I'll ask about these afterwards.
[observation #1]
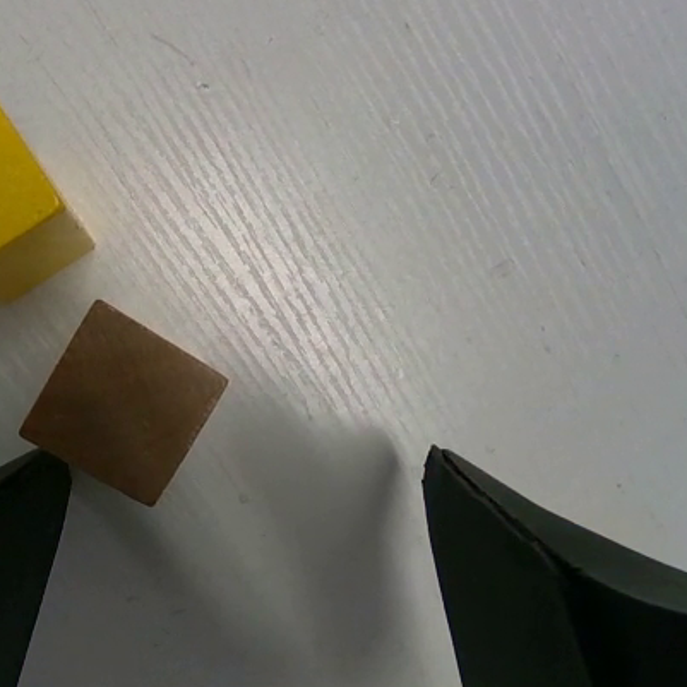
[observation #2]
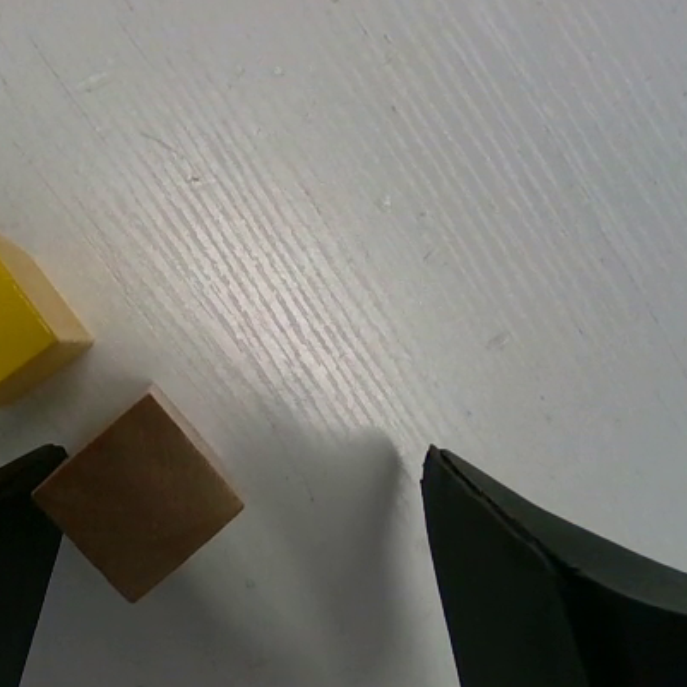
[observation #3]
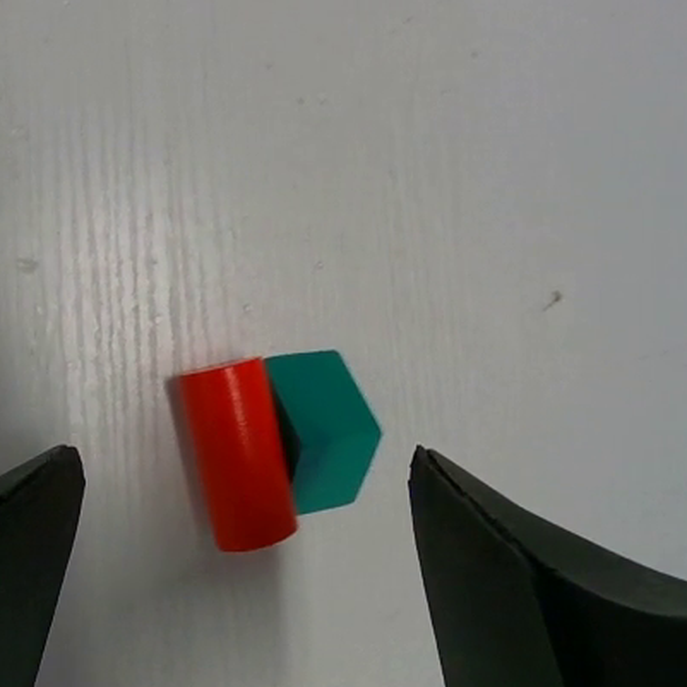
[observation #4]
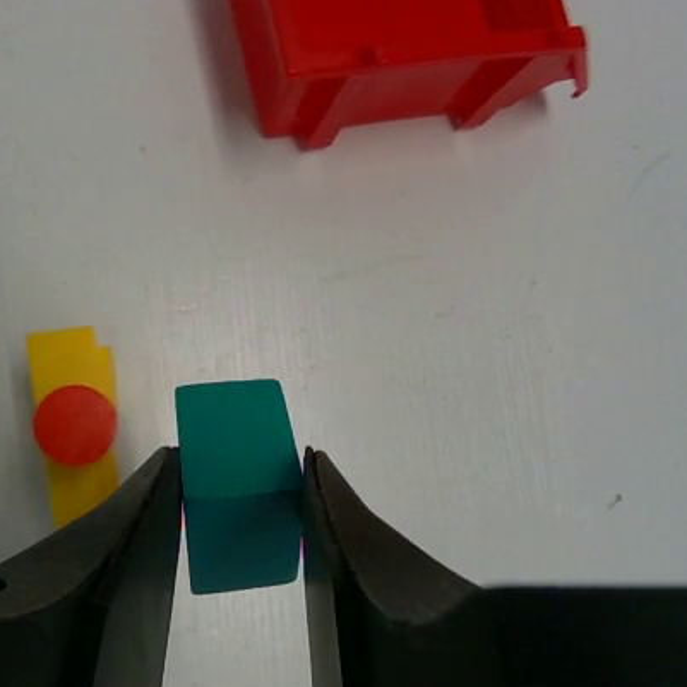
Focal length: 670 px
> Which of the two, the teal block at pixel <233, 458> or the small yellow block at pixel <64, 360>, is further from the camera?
the small yellow block
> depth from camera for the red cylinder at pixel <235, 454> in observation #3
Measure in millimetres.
176 mm
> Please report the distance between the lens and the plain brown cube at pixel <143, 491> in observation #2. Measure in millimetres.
104 mm
